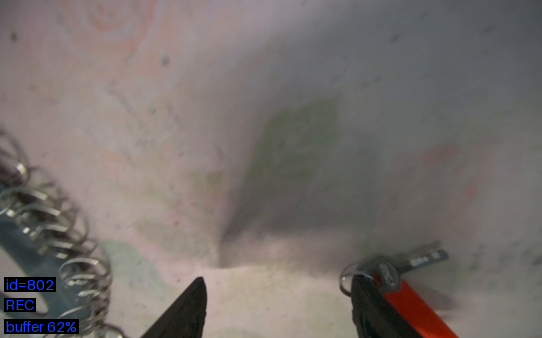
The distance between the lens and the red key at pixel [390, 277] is 89 millimetres.
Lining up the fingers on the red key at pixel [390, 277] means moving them 54 millimetres to the right and 9 millimetres up.
